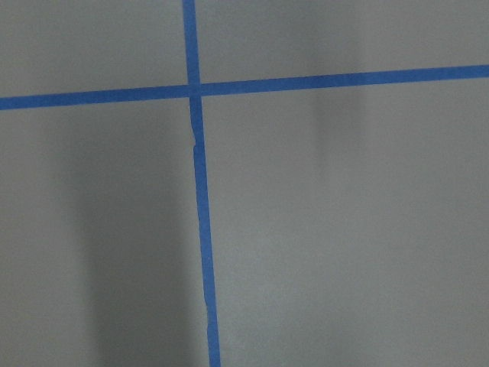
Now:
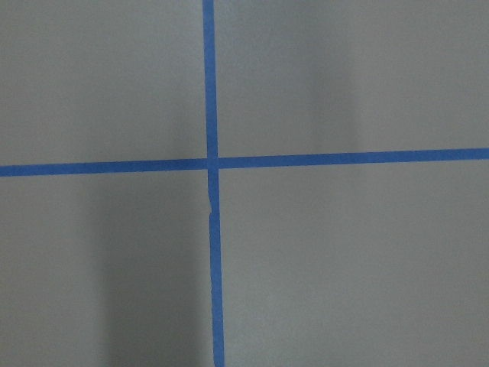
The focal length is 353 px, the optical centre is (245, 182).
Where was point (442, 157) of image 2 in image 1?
[449, 76]
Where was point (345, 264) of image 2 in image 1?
[342, 196]
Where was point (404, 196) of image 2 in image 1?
[406, 120]
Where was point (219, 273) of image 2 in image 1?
[207, 210]
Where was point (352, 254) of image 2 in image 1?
[349, 186]
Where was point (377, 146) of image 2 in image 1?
[376, 65]
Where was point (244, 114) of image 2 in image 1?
[228, 32]
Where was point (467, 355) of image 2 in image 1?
[469, 286]
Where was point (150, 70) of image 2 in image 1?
out of view
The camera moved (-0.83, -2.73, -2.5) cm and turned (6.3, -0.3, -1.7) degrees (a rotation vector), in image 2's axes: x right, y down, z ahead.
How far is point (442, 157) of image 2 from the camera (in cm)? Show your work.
Same point in image 1: (449, 76)
Lens distortion: small
Without the rotation = (449, 76) rotated by (-6.3, 0.3, 1.7) degrees = (449, 123)
Disparity in y = 123 - 157 = -34 px
Pixels from centre = 123 - 182 = -59 px
Depth = (focal length · move down - pixels from centre · move ahead) / disparity = (353 · (-2.73) - (-59) · (-2.5)) / (-34) = (-963.69 - 147.5) / (-34) = -1111.19 / (-34) = 32.7 cm
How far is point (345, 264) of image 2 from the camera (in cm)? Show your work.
Same point in image 1: (342, 196)
Lens distortion: small
Without the rotation = (342, 196) rotated by (-6.3, 0.3, 1.7) degrees = (344, 238)
Disparity in y = 238 - 264 = -26 px
Pixels from centre = 238 - 182 = 56 px
Depth = (focal length · move down - pixels from centre · move ahead) / disparity = (353 · (-2.73) - 56 · (-2.5)) / (-26) = (-963.69 - (-140)) / (-26) = -823.69 / (-26) = 31.7 cm
